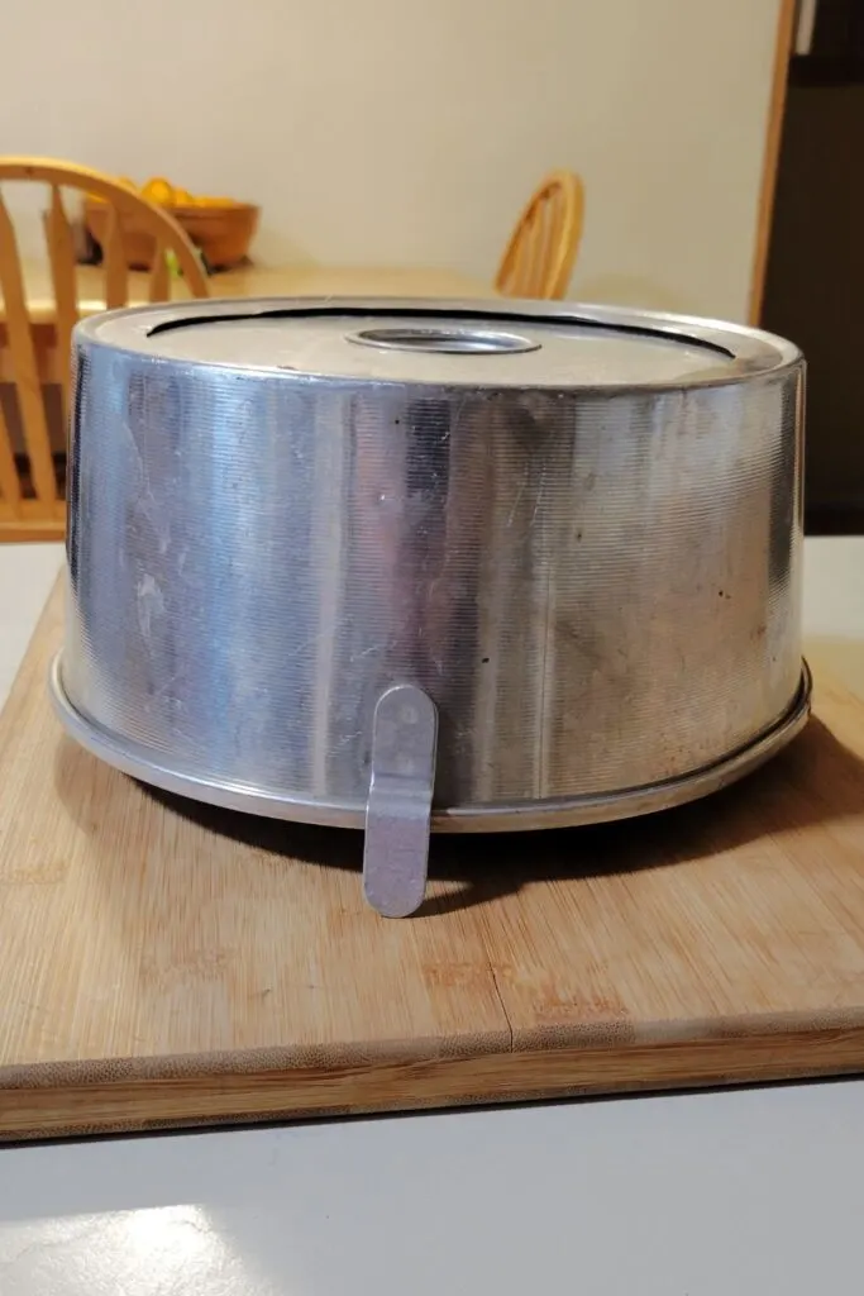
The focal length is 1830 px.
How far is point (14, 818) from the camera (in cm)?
168.5
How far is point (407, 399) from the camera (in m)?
1.58
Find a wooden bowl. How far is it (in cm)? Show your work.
Position in the image: (197, 223)
Opposite edges: (87, 227), (254, 233)
Apparent size = sqrt((254 - 87)**2 + (233 - 227)**2) = 167 px
Actual size ~ 29.0 cm
Distance from the camera = focal length * actual size / apparent size = 1830 * 29.0 / 167 = 317.8 cm
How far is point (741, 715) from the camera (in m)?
1.69
